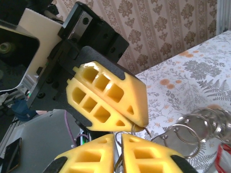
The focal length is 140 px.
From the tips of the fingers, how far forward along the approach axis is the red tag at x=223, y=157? The approach depth from the fingertips to the red tag at x=223, y=157 is about 15.3 centimetres.
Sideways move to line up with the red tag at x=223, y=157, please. The sideways correction needed to align the end effector with the red tag at x=223, y=157 is 24.9 centimetres right.
